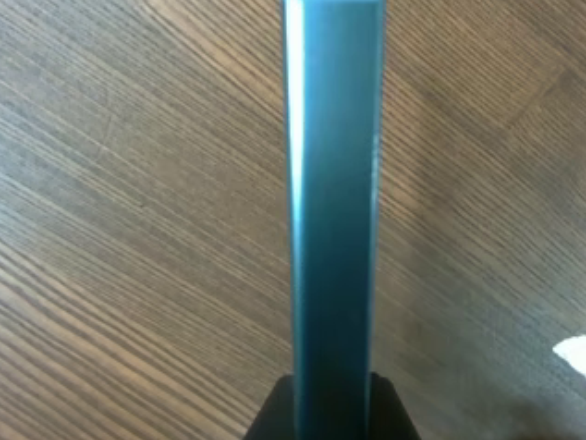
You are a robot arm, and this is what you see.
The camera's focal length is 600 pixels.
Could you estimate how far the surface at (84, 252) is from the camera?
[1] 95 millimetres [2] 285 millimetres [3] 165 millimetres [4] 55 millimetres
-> [2] 285 millimetres
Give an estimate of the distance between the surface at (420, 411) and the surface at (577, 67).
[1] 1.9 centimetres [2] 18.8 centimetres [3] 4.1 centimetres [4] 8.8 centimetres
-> [2] 18.8 centimetres
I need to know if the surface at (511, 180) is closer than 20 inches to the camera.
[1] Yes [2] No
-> [1] Yes
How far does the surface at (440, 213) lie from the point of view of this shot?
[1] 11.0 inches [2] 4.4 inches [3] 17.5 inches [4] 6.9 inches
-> [1] 11.0 inches
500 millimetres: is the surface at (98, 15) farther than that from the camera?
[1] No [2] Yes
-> [1] No
